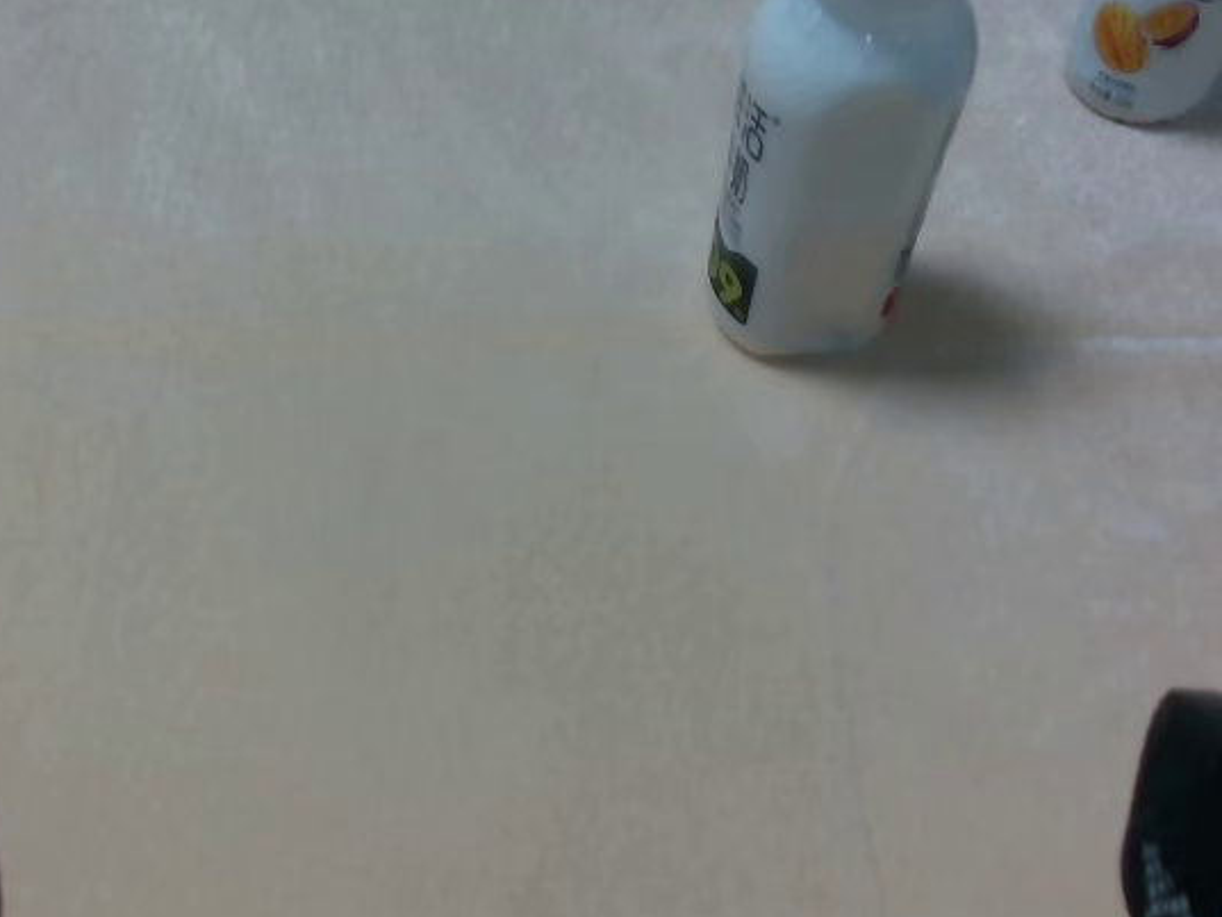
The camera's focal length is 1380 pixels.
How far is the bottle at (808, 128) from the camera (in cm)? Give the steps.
True size ≈ 5.4 cm
Endpoints: (734, 115), (944, 152)
Size in pixels = √((944 - 734)² + (152 - 115)²) = 213 px
Depth = focal length · true size / size in pixels = 1380 · 5.4 / 213 = 35.0 cm
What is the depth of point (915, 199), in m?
0.37
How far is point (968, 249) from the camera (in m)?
0.44
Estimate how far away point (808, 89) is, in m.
0.34
